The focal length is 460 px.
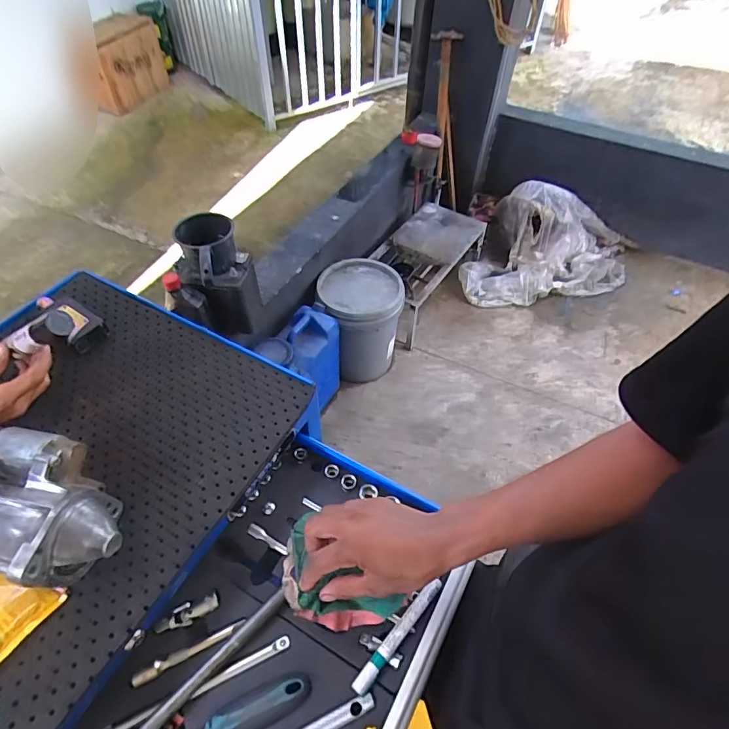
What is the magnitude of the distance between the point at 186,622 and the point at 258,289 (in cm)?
99.2

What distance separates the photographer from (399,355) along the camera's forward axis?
1912 millimetres

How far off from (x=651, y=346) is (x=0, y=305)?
2.922 m

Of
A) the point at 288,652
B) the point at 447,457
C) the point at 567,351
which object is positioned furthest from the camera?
the point at 567,351

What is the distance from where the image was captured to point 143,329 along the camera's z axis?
0.690 meters

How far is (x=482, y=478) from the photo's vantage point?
160.0 centimetres

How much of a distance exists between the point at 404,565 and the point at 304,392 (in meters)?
0.265

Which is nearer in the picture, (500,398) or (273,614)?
(273,614)

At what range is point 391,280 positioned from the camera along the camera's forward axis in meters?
1.683

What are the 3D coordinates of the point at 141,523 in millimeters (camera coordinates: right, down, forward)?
(-247, 176, 516)

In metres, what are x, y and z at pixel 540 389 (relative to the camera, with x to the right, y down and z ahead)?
(0.706, 0.101, 1.861)

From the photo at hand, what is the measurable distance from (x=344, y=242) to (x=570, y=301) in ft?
3.728

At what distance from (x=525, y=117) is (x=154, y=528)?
2734 millimetres

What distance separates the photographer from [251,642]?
51.8 cm

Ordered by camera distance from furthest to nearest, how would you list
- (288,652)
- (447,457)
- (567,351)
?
(567,351) → (447,457) → (288,652)

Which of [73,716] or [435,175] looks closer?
[73,716]

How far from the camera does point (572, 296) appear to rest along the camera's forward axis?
2.240 meters

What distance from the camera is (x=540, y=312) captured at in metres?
2.160

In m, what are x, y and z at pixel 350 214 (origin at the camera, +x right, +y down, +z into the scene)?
(-0.055, -0.584, 1.807)

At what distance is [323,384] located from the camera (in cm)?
156.9

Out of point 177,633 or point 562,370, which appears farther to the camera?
point 562,370

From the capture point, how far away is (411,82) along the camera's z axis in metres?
2.059

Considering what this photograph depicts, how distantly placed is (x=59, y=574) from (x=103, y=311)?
1.323 ft
